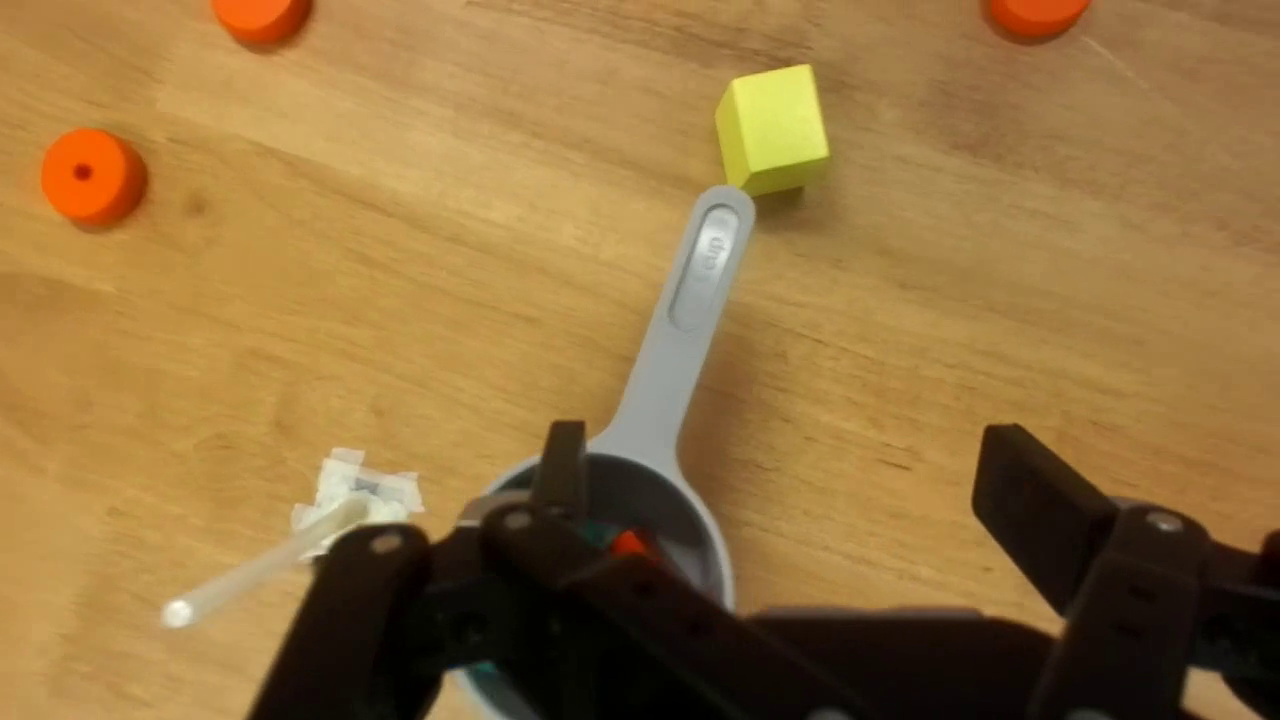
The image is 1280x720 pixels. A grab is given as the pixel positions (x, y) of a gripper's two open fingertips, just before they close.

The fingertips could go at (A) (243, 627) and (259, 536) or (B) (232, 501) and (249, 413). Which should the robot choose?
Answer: A

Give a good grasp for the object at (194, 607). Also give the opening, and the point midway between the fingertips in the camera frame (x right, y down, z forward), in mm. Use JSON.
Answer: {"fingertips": [[190, 575], [314, 557]], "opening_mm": 37, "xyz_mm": [-112, 58, 210]}

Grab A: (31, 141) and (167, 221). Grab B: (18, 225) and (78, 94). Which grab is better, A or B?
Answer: A

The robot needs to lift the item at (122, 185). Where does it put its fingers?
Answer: [[70, 247], [131, 115]]

